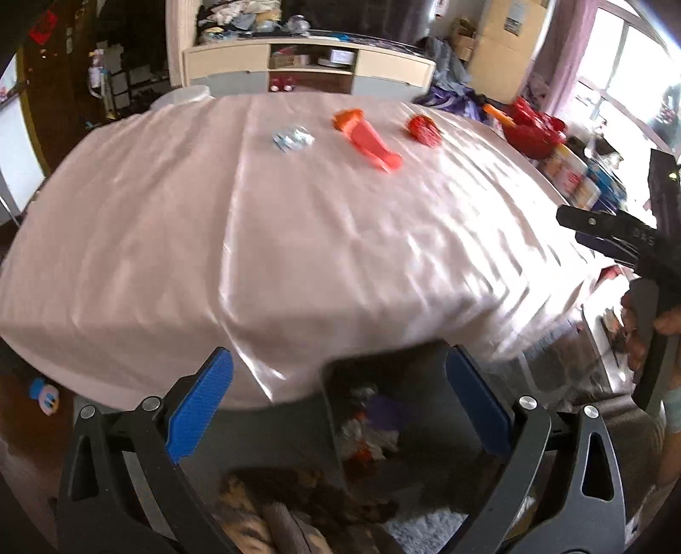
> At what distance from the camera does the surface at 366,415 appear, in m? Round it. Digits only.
0.46
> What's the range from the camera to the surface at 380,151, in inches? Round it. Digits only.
12
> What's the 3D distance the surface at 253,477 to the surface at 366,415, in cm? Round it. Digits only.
26
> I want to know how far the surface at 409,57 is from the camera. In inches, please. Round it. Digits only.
44
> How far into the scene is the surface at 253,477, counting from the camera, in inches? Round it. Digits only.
14
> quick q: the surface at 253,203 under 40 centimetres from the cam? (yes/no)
yes
